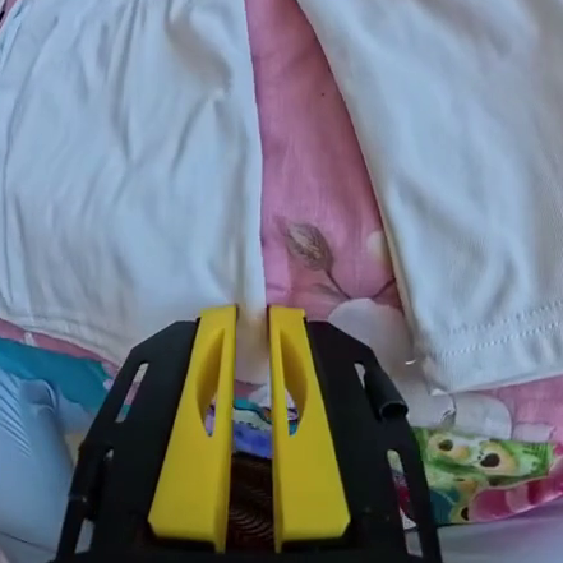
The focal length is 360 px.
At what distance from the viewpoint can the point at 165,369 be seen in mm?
88

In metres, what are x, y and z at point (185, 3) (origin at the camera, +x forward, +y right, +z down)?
(0.249, -0.074, -0.238)

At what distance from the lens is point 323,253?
18.8cm

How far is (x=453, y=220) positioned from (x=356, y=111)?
0.248 ft

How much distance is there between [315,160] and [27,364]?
56.2 centimetres

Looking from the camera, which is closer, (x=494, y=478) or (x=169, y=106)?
(x=494, y=478)

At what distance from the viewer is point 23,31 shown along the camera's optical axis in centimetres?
43.3

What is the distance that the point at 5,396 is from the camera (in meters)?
0.47

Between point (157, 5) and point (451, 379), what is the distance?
37.7 centimetres

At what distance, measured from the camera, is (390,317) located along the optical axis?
175 mm

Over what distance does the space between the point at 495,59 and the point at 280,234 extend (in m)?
0.16

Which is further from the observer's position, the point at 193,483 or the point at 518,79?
the point at 518,79

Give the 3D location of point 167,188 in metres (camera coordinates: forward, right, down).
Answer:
(0.230, -0.075, -0.064)

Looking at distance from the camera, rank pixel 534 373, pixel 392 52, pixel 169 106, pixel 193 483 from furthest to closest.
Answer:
pixel 169 106, pixel 392 52, pixel 534 373, pixel 193 483

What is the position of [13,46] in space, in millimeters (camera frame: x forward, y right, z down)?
(434, -441, -418)

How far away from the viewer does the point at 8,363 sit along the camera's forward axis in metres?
0.50

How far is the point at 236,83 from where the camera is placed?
0.697 feet

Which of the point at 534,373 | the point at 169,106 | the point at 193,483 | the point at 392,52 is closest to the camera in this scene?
the point at 193,483

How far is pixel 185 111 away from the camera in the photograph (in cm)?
23.1

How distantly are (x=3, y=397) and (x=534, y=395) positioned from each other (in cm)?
68.1

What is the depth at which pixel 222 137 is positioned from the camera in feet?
0.70

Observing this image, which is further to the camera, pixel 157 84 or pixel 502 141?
pixel 157 84

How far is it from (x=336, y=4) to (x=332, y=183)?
4.87 inches
